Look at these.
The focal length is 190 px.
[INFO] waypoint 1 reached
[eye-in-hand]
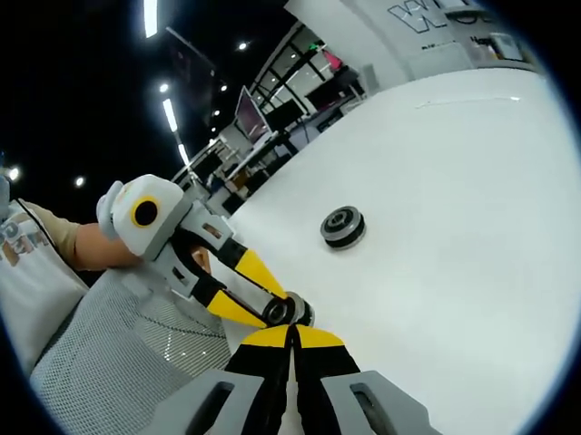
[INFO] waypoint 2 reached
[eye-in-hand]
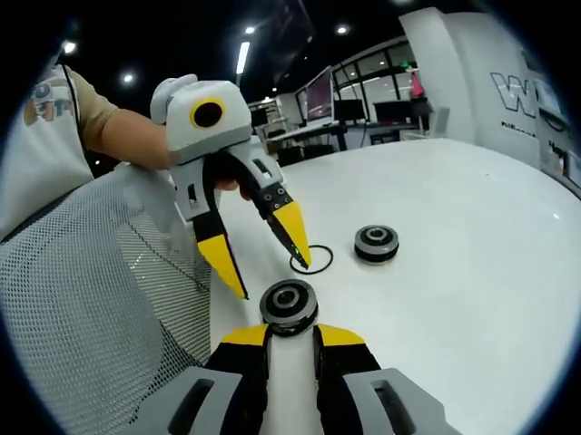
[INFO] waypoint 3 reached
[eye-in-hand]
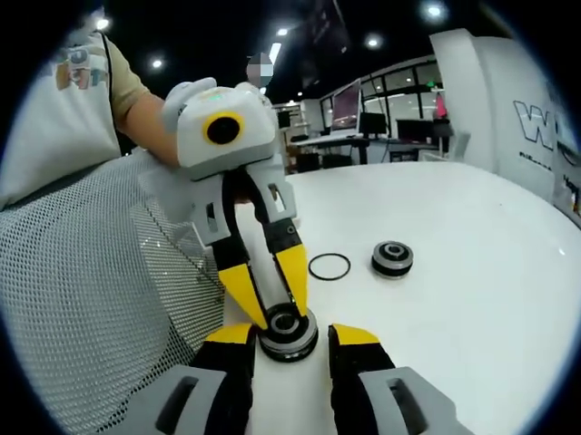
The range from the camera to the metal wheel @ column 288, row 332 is 0.109 m.
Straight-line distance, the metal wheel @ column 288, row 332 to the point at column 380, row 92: 4.224 m.
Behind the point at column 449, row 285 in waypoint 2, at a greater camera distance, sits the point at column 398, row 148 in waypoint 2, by 0.453 m.
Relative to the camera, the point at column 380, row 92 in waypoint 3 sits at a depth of 2.774 m.
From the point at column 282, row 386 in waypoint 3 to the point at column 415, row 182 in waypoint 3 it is 0.508 m.
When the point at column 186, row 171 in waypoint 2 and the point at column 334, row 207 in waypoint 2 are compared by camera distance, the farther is the point at column 334, row 207 in waypoint 2.
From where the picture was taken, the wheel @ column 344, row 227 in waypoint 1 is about 0.163 m away.
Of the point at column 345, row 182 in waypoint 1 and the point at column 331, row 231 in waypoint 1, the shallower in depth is the point at column 331, row 231 in waypoint 1.
